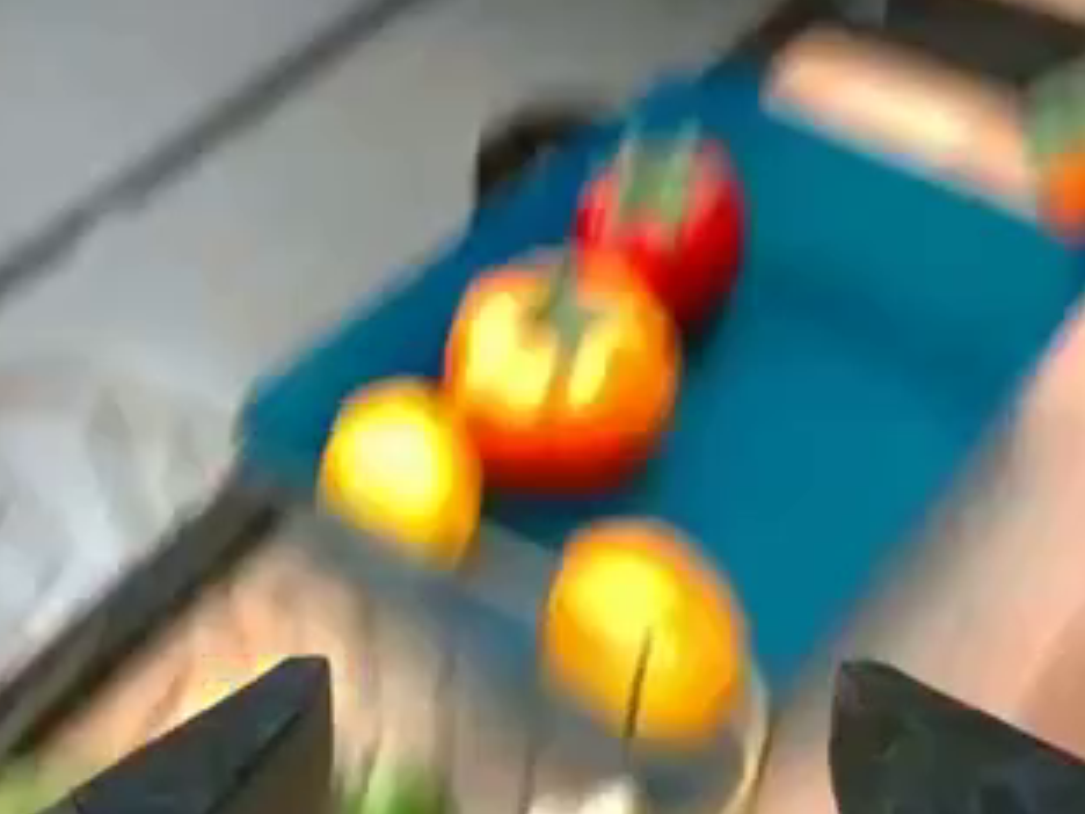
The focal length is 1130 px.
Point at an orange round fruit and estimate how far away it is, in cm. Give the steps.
Pixel: (645, 659)
Edges: (552, 594), (746, 669)
Span in pixels = √((746 - 552)² + (669 - 594)²) = 208 px
Real span ≈ 5.9 cm
Distance from the camera = focal length · real span / span in pixels = 1130 · 5.9 / 208 = 32.1 cm
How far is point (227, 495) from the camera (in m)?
0.40
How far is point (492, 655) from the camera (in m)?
0.34
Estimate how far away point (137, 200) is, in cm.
188.6
